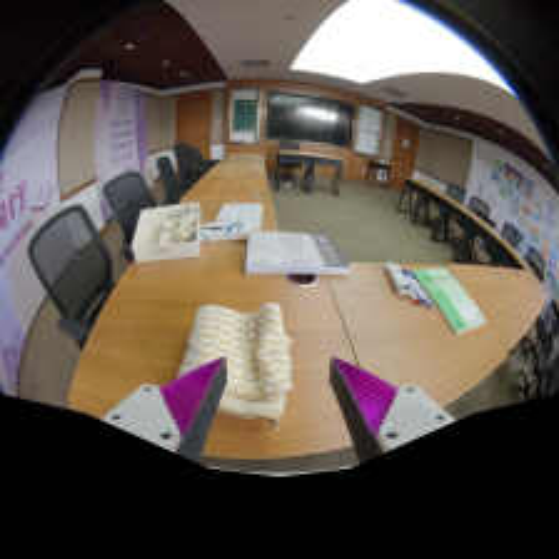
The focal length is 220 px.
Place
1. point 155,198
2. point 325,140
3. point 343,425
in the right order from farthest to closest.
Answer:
point 325,140, point 155,198, point 343,425

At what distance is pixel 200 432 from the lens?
7.9 cm

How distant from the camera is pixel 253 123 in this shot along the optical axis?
174.29 inches

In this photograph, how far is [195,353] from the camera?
28.4 centimetres

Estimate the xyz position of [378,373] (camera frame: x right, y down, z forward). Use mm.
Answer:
(187, 180, 358)

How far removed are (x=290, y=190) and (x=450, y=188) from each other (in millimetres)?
3571

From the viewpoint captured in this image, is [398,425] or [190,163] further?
[190,163]

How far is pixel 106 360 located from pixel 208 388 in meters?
0.394

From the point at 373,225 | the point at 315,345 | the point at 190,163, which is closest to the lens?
the point at 315,345

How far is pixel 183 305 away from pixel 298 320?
0.260 meters

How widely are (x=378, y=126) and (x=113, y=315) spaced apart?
22.460 feet

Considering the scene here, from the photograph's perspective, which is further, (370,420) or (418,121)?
(418,121)

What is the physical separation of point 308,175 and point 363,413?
425.0 cm

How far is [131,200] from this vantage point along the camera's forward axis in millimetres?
1152

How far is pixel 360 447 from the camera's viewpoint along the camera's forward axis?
0.232ft

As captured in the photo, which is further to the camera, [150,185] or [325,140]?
[325,140]

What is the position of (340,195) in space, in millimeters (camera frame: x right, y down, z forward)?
(1214, -1654, 4034)

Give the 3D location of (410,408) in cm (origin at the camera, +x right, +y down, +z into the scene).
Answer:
(6.0, 6.0, 7.3)

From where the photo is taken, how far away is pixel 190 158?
2.337 meters

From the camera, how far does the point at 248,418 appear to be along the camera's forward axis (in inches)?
10.45

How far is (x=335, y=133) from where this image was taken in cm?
469.7

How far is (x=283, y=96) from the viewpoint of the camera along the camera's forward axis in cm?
394.3

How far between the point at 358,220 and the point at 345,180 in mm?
3156
